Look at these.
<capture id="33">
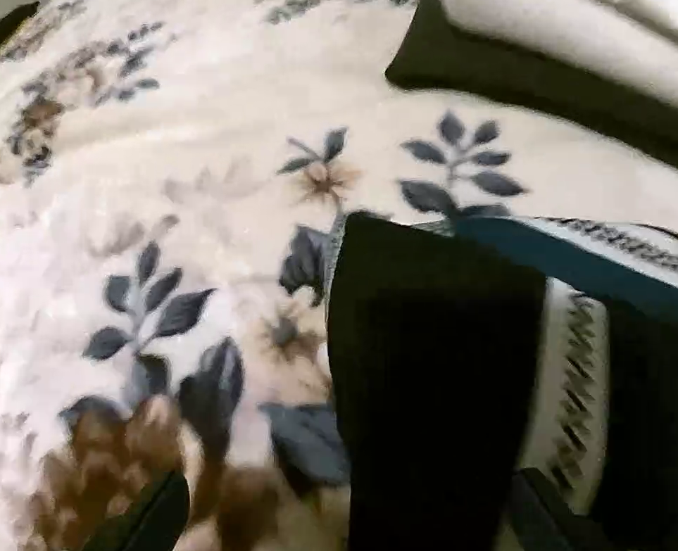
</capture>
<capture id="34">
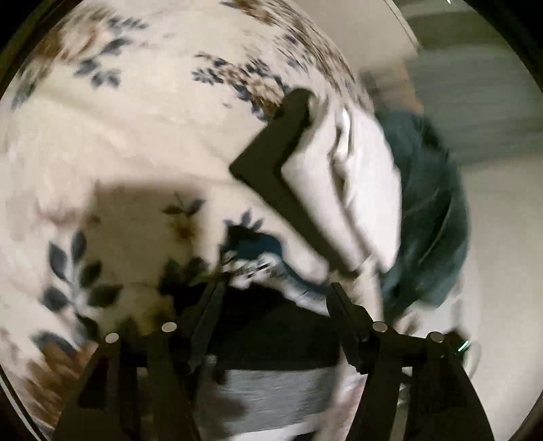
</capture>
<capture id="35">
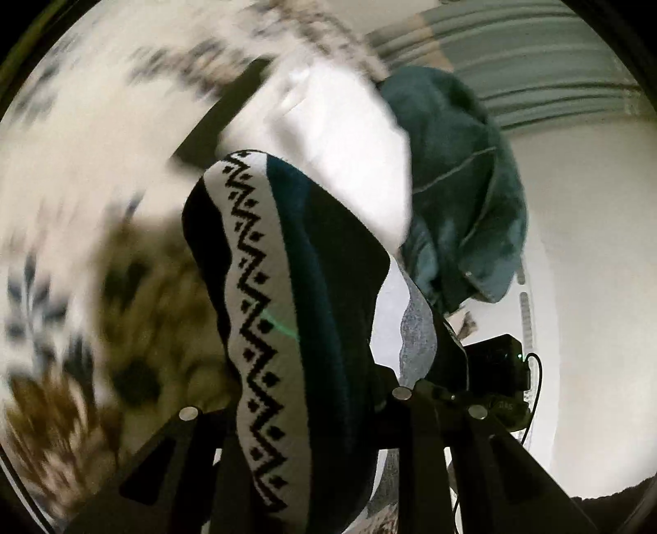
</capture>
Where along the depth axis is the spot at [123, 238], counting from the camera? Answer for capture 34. About 108 millimeters from the camera.
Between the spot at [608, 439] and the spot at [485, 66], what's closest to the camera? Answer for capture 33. The nearer one is the spot at [608, 439].
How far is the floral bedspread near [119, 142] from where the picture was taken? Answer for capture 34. Close to 106 millimeters.
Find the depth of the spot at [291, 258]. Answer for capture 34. About 227 millimeters.
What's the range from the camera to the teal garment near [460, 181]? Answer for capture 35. 504 millimeters or so.
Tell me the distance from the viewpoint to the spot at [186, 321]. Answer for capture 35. Roughly 161 millimeters.
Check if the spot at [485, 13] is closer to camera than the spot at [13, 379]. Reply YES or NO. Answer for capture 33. NO
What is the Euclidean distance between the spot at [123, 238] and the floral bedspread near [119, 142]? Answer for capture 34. Just about 67 millimeters.
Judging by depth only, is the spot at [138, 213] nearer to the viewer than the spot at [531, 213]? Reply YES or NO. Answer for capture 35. YES
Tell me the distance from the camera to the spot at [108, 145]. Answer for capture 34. 100 millimeters.
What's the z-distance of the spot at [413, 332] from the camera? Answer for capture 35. Somewhere near 159 millimeters.
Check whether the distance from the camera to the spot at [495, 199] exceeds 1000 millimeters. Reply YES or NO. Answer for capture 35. NO
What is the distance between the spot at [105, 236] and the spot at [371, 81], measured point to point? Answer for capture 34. About 1313 millimeters apart.
